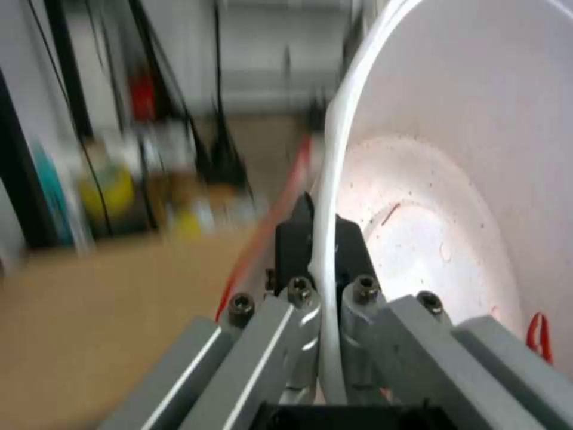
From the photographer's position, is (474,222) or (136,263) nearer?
(474,222)

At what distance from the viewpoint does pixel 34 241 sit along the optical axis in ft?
1.87

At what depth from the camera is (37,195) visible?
1.863 feet

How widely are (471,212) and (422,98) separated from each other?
0.272ft

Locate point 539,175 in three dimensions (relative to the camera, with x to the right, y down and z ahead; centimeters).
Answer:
(18.4, -2.2, 20.8)

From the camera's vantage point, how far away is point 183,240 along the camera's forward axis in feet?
1.89

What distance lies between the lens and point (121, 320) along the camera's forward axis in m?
0.44

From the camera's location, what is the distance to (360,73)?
0.431 ft

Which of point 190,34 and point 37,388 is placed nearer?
point 37,388

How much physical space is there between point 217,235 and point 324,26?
2569mm

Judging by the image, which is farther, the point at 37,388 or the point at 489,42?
the point at 37,388

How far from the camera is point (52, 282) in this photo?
476 millimetres

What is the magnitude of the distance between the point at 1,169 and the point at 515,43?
0.73 metres

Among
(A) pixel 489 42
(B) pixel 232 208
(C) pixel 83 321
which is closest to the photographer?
(A) pixel 489 42

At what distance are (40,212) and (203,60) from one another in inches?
84.13

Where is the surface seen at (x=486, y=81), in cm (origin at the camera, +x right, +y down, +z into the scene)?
(14.3, -7.2, 20.4)

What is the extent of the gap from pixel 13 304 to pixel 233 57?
2.39 metres

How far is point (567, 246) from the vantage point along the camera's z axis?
0.20m

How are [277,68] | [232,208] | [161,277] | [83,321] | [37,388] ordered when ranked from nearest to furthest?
[37,388], [83,321], [161,277], [232,208], [277,68]

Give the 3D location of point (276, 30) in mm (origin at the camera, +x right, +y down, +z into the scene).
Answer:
(-83, -1244, 2567)

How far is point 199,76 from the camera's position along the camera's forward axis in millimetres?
2509

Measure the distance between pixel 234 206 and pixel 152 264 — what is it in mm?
1260

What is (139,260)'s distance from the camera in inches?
20.64
